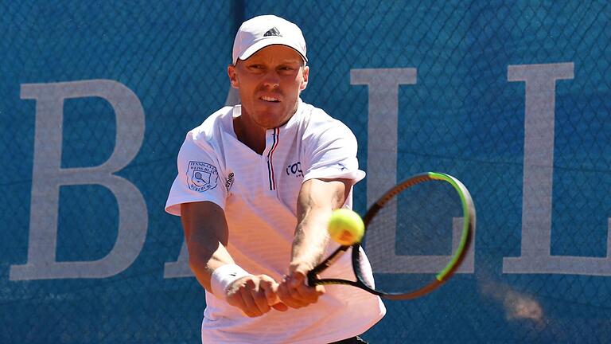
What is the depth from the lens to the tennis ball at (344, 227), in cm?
528.5
